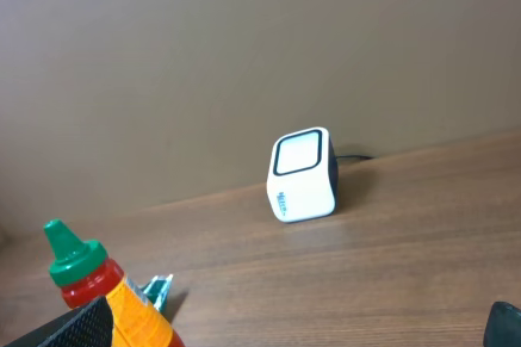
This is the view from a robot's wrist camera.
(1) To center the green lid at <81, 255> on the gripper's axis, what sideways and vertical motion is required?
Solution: Left by 16.2 centimetres, then down by 10.0 centimetres
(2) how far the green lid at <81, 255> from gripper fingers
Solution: About 25.0 centimetres
